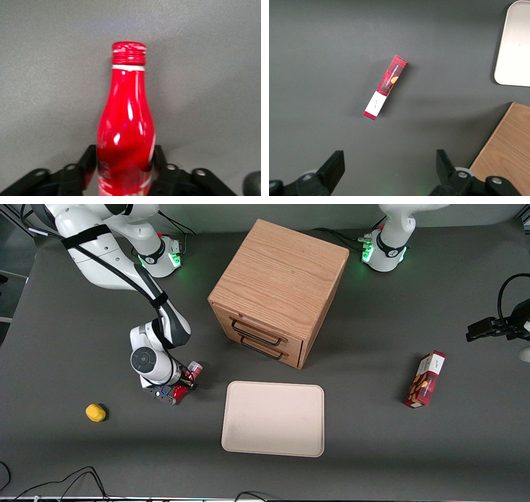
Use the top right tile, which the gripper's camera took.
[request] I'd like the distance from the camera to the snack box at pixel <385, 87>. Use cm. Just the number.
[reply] 47.1
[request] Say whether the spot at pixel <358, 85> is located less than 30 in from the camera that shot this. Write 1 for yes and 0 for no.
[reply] 1
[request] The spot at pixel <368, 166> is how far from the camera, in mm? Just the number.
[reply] 633
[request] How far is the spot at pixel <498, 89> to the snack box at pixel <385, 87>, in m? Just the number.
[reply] 0.396
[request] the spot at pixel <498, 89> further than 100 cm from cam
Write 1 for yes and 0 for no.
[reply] 0
